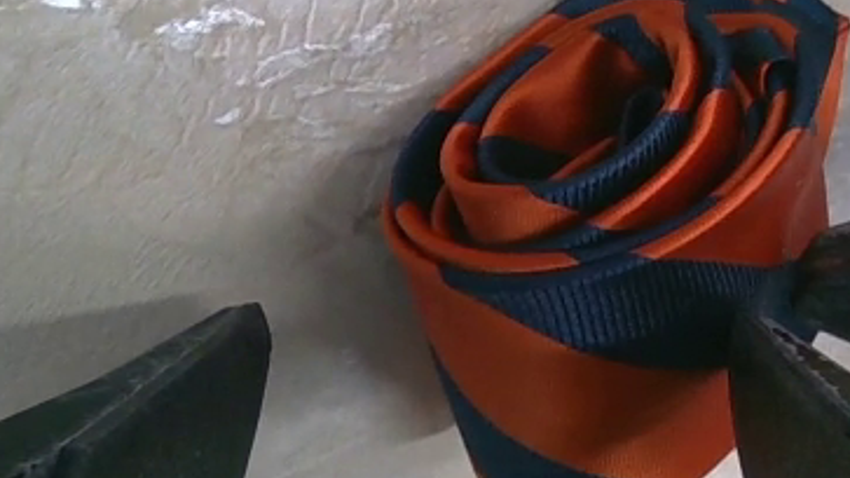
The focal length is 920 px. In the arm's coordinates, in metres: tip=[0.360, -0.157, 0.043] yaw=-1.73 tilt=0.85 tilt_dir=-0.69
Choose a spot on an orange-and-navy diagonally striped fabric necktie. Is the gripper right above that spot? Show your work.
Orange-and-navy diagonally striped fabric necktie: pixel (605, 190)
Spot straight below the gripper: (493, 331)
Error right in the picture ≈ 0.009 m
Error up in the picture ≈ 0.025 m
Picture right, in the arm's axes = (cos(yaw), sin(yaw)) = (cos(-1.73), sin(-1.73)) = (-0.159, -0.987)
Picture up, in the arm's axes = (-sin(yaw), cos(yaw)) = (0.987, -0.159)
Move = error right × picture right + error up × picture up = 0.009 × (-0.159, -0.987) + 0.025 × (0.987, -0.159) = (0.023, -0.013) m
New position = tip + move = (0.360, -0.157) + (0.023, -0.013) = (0.383, -0.170) m
Distance to move = √(0.023² + (-0.013)²) = 0.026 m
Lined up (within 0.02 m)? 0.026 ≥ 0.02, so no
